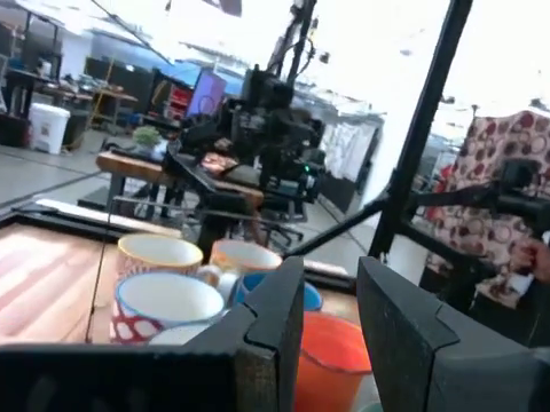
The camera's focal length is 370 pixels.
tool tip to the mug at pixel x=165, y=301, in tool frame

left: 4.7 inches, down: 4.6 inches and forward: 6.2 inches

